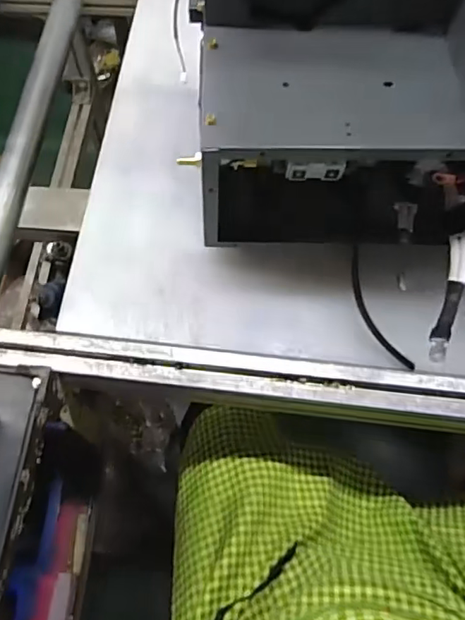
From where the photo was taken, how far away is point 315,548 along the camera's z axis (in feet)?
2.138

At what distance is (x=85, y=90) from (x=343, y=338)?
2.579 ft

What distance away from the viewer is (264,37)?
0.456m

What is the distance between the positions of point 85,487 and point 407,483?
2.958ft

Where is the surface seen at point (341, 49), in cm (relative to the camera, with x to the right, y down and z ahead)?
(9.8, -23.6, 45.4)

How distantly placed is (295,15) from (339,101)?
15.2cm

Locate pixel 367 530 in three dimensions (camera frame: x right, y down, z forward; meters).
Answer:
(0.157, 0.257, 0.723)

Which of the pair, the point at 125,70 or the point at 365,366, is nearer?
the point at 365,366

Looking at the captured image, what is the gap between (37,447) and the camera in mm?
545

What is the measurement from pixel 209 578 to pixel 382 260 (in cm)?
39.0

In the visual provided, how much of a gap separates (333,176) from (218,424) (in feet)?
1.216

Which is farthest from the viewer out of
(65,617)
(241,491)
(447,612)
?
(65,617)

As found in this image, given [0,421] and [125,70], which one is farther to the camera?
[125,70]

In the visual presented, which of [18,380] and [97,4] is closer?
[18,380]

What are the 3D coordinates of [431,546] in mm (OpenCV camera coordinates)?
(214, 251, 671)

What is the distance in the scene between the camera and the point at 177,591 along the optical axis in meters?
0.657

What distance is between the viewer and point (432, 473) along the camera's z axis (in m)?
1.463

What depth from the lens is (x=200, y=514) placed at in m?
0.681

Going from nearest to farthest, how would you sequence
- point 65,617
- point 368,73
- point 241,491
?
point 368,73 → point 241,491 → point 65,617

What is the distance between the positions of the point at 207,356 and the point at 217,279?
8.6cm

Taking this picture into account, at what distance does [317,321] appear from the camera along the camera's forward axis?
1.924 ft

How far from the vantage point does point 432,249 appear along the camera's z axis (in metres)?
0.585

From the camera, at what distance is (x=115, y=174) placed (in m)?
0.642
